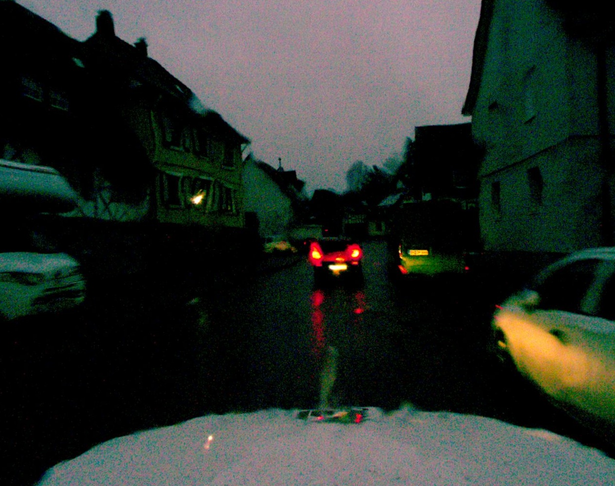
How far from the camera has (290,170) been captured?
49.7m

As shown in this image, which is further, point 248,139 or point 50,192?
point 248,139

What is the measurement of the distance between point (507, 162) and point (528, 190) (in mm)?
1804

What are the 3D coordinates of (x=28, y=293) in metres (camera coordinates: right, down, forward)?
(-4.24, 0.76, 7.40)

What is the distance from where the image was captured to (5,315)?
23.8 feet

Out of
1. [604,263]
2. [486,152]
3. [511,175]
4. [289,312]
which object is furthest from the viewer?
[486,152]

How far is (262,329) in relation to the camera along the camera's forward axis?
7695mm

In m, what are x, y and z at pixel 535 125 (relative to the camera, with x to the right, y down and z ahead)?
(6.24, -3.17, 12.52)

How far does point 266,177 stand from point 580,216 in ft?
127

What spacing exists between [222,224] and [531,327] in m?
24.4

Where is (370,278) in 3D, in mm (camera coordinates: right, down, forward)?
(2071, 1117, 15112)

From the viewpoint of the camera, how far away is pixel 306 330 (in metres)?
7.68

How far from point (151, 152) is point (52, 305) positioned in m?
13.9

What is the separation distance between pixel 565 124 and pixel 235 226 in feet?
69.2

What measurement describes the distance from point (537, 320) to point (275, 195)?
44095 mm

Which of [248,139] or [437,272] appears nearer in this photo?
[437,272]

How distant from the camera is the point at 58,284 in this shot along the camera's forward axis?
801cm

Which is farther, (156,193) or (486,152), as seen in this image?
(156,193)

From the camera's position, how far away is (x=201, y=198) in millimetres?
25291

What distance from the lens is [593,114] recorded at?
10.5 metres

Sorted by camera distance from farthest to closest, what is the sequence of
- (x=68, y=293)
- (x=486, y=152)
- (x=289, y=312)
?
(x=486, y=152), (x=289, y=312), (x=68, y=293)

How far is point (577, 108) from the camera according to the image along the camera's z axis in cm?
1054

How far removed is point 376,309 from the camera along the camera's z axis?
9.53 meters
